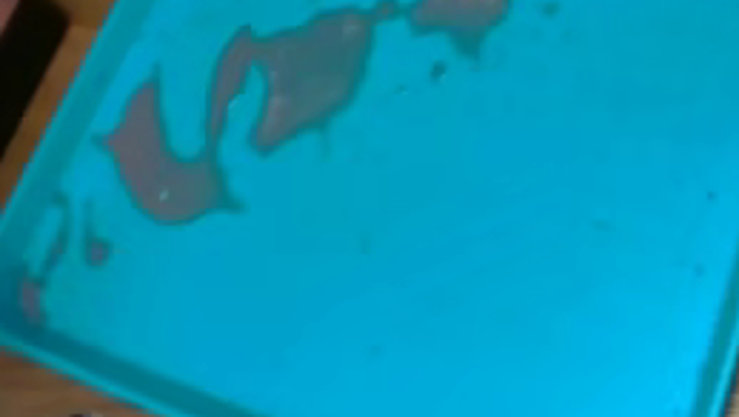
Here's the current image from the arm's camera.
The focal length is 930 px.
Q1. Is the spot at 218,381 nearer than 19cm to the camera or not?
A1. No

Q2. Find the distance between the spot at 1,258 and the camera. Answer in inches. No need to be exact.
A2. The camera is 22in from the spot at 1,258.

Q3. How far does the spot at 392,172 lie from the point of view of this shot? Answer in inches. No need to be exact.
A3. Close to 19in.

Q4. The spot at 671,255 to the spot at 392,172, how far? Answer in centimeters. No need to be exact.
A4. Close to 15cm.

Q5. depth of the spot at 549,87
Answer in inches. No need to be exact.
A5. Somewhere near 18in.

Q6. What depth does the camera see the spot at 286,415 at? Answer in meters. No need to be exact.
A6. Approximately 0.46m.

